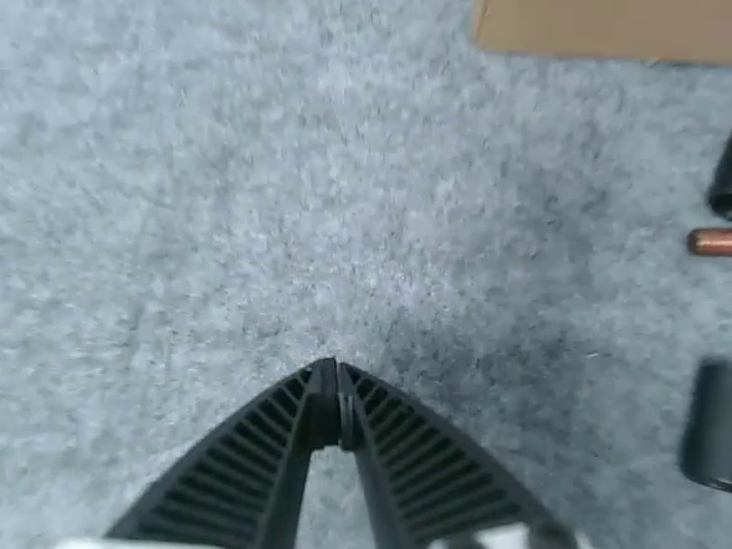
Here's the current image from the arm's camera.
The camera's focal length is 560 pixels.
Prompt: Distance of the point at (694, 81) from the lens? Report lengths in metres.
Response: 0.211m

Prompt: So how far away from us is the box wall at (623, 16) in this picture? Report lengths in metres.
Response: 0.193m

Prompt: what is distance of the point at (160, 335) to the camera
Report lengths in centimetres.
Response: 17.9cm

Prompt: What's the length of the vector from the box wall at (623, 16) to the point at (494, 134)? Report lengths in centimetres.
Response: 5.7cm

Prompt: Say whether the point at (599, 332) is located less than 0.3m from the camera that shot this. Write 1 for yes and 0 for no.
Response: 1

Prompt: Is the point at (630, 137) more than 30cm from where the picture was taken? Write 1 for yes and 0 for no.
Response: 0

